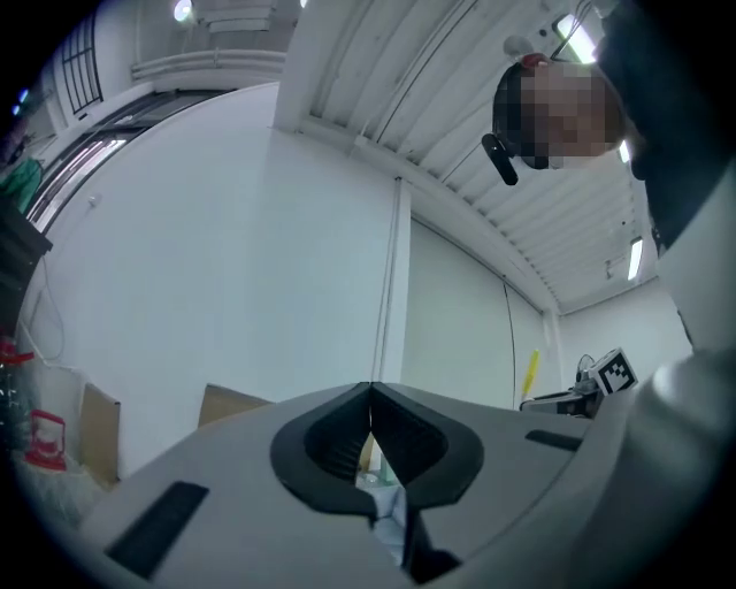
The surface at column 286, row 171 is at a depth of 0.88 m.
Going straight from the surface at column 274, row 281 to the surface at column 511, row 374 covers 2.39 m.
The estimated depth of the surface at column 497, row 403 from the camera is 1.29 m.
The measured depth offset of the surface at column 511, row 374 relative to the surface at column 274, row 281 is 0.90 m.
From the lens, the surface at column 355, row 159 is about 1.25 m away.
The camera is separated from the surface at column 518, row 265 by 2.06 m.
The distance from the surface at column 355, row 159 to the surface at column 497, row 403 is 2.58 m.
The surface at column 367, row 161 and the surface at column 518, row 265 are 2.42 m apart.
